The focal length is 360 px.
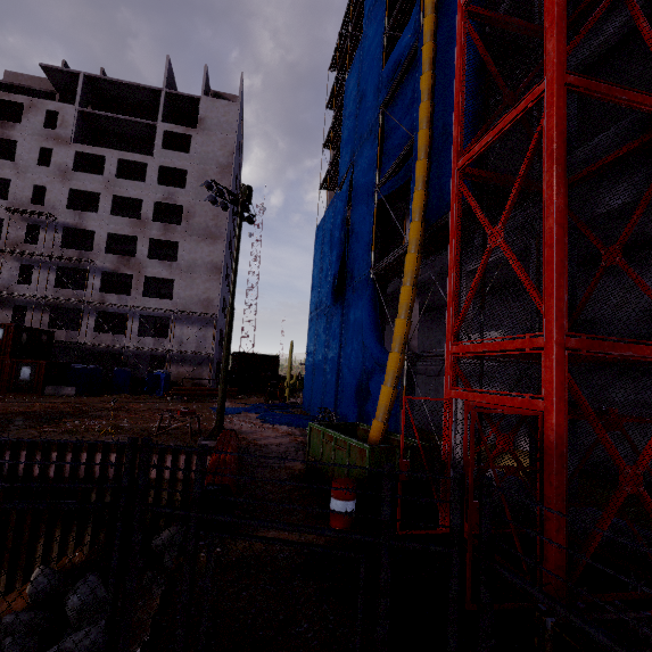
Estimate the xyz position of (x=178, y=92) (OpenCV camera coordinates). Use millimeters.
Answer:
(-16149, -25389, 39872)

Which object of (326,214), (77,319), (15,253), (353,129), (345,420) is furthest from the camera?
(77,319)

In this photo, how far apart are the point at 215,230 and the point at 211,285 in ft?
19.6

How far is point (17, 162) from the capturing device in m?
35.4

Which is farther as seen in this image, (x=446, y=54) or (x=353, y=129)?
(x=353, y=129)

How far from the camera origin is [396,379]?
1032cm

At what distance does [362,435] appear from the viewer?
1173 cm

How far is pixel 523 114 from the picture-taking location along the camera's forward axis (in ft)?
20.7

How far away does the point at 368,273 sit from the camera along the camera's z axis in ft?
55.7

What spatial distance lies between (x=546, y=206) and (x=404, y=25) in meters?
17.7

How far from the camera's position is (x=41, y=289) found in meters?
34.6

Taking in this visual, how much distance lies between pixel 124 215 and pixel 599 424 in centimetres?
4967

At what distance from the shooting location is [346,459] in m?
8.98

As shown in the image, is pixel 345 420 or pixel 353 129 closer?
pixel 345 420

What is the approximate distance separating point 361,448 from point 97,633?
7.48 metres

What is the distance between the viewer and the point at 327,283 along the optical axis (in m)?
25.8

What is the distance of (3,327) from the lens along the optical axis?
87.7 ft

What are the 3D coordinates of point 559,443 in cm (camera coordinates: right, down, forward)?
(311, 157, 490)

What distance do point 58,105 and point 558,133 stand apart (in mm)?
47961

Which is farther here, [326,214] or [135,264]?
[135,264]

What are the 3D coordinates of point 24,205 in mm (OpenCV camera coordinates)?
(-29405, -11715, 35125)

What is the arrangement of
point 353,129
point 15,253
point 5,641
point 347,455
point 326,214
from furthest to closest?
1. point 15,253
2. point 326,214
3. point 353,129
4. point 5,641
5. point 347,455

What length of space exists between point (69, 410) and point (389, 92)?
24.7m
